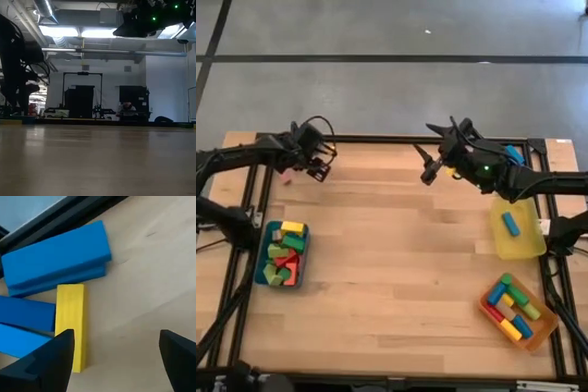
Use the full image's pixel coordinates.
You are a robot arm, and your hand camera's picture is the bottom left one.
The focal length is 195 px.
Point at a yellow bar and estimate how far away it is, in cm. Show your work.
Location: (70, 321)
Endpoints: (55, 328), (87, 328)
Apparent size = 87 - 55 = 32 px
True size ≈ 2.7 cm
Distance from the camera = focal length · true size / apparent size = 195 · 2.7 / 32 = 16.5 cm
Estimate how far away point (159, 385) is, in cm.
15.4
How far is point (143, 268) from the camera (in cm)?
16.5
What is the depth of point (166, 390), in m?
0.152
